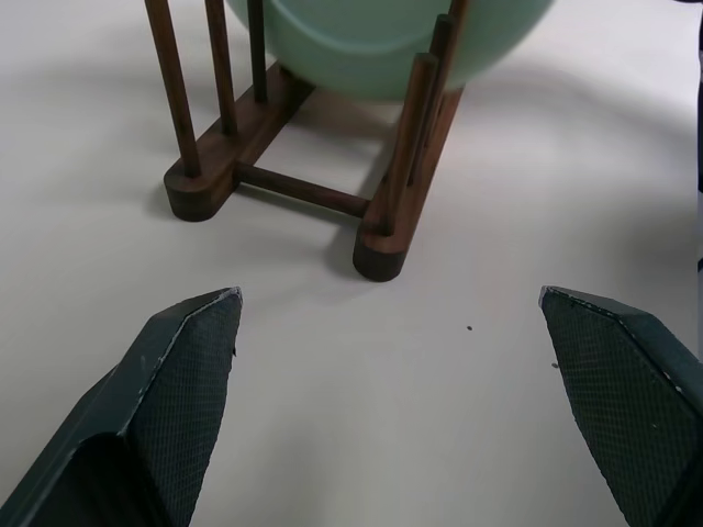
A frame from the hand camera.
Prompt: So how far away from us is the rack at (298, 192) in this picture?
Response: I'd say 21.2 cm.

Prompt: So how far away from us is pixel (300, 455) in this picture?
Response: I'd say 13.7 cm.

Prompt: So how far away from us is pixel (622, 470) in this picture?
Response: I'd say 7.2 cm.

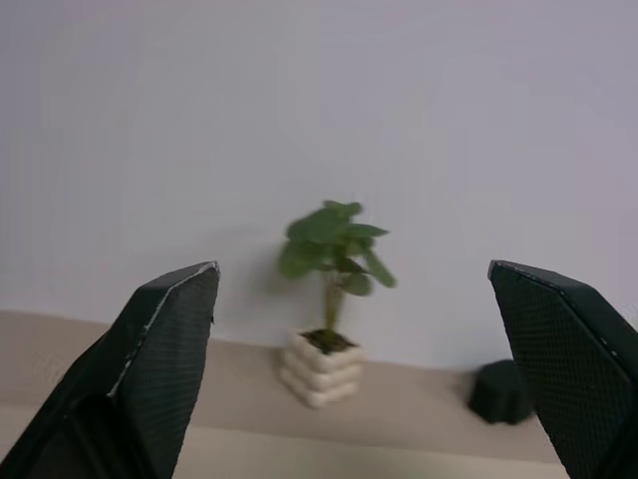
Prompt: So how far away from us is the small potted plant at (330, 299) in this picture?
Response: I'd say 56.9 cm.

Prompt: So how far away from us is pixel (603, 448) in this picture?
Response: I'd say 6.3 cm.

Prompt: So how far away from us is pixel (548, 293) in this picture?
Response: I'd say 7.7 cm.

